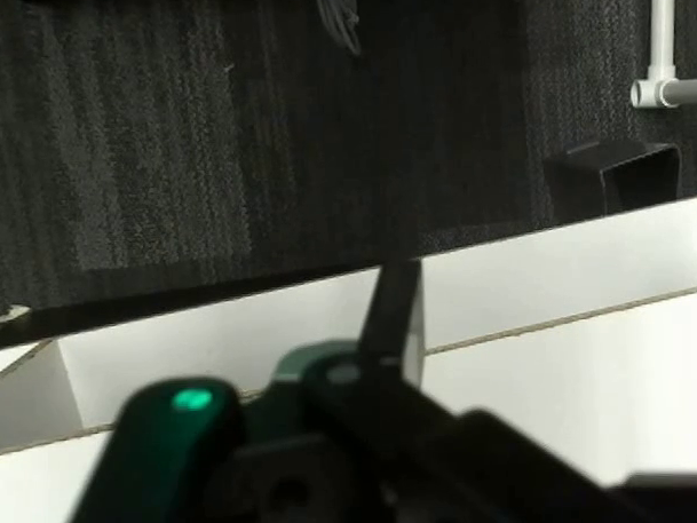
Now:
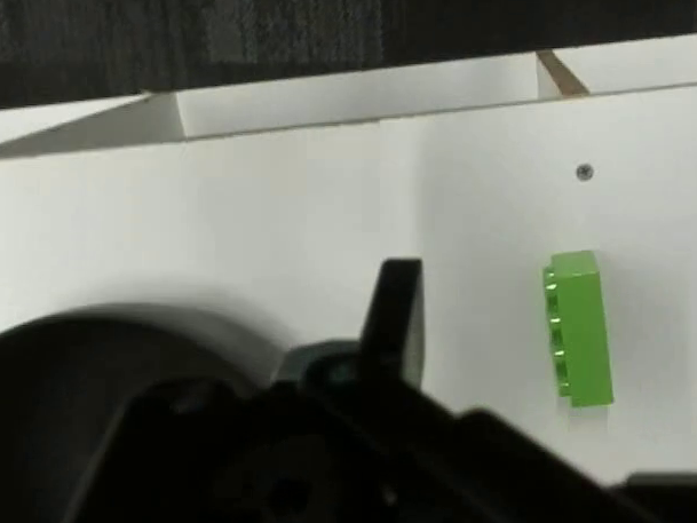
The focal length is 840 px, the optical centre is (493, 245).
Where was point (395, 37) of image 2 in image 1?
[261, 228]
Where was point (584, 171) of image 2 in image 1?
hidden
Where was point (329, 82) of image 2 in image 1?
[204, 314]
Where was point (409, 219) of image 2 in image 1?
hidden
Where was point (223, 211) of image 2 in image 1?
hidden
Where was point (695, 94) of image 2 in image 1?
[507, 345]
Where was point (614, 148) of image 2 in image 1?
[450, 393]
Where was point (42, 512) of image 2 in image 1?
out of view
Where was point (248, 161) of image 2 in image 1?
hidden
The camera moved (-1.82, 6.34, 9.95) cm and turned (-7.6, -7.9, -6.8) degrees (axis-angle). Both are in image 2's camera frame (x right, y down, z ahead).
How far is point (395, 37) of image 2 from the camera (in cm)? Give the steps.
In image 1: (261, 228)
Lens distortion: small
Corrected for the turn = (261, 228) rotated by (7.6, 7.9, 6.8) degrees = (390, 97)
Parallax in y = 97 − 37 = 60 px
Pixels from centre = 97 − 245 = -148 px
Depth = (focal length × move down − pixels from centre × move ahead) / parallax = (840 × 6.34 − (-148) × 9.95) / 60 = (5325.6 − (-1472.6)) / 60 = 6798.2 / 60 = 113.3 cm
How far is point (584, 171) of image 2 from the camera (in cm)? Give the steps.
In image 1: hidden, so can't triangulate
Estimated depth ≈ 38.0 cm
